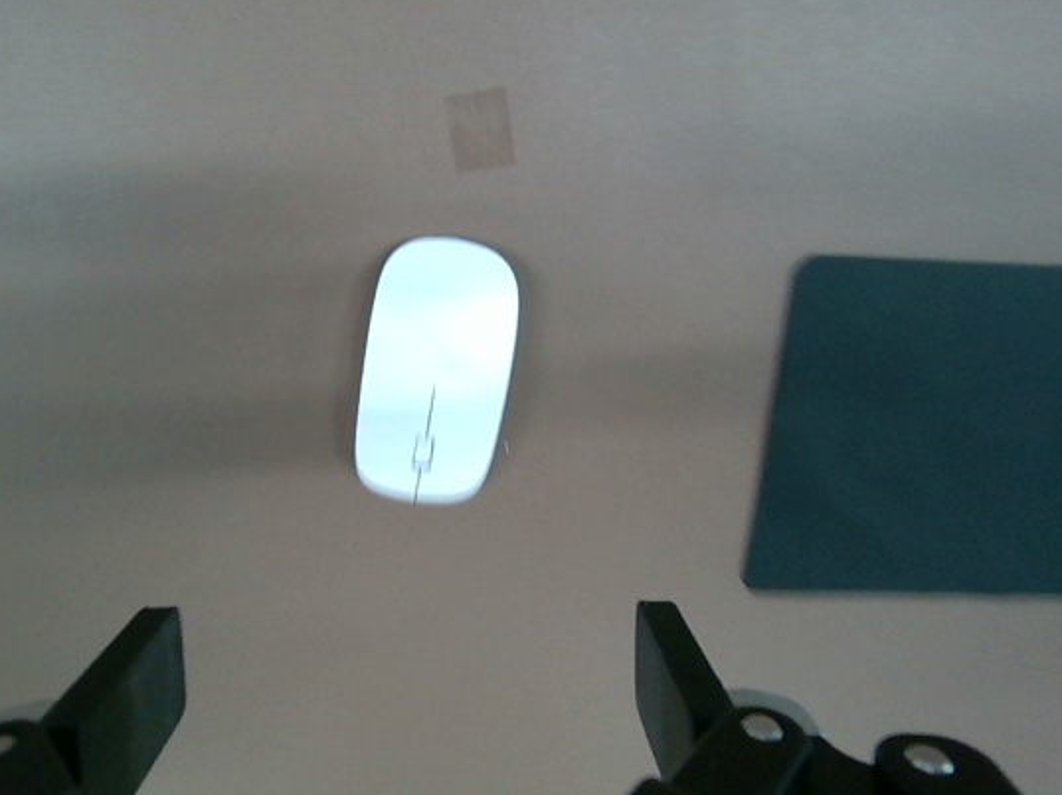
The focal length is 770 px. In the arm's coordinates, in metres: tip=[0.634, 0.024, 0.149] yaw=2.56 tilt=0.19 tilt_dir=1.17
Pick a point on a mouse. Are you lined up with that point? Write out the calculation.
Mouse: at (438, 368)
Where the gripper would land: (421, 374)
Gap right in the picture ≈ 0.007 m
Gap up in the picture ≈ 0.002 m
Picture right, in the arm's axes = (cos(yaw), sin(yaw)) = (cos(2.56), sin(2.56)) = (-0.836, 0.549)
Picture up, in the arm's axes = (-sin(yaw), cos(yaw)) = (-0.549, -0.836)
Move = gap right × picture right + gap up × picture up = 0.007 × (-0.836, 0.549) + 0.002 × (-0.549, -0.836) = (-0.007, 0.002) m
New position = tip + move = (0.634, 0.024) + (-0.007, 0.002) = (0.627, 0.026) m
Distance to move = √((-0.007)² + 0.002²) = 0.007 m
Lined up (within 0.02 m)? 0.007 < 0.02, so yes
